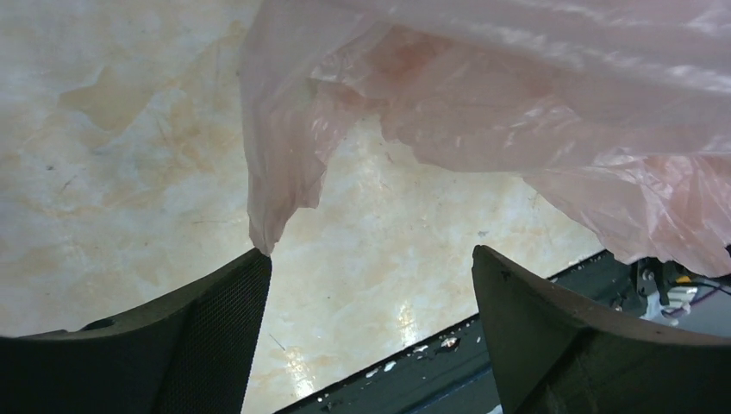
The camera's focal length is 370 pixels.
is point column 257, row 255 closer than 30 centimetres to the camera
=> yep
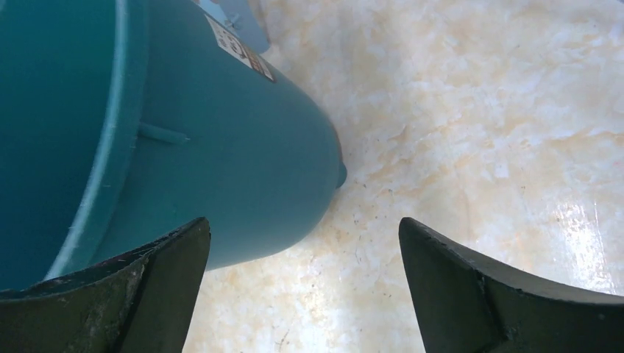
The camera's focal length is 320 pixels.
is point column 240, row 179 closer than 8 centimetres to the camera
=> nope
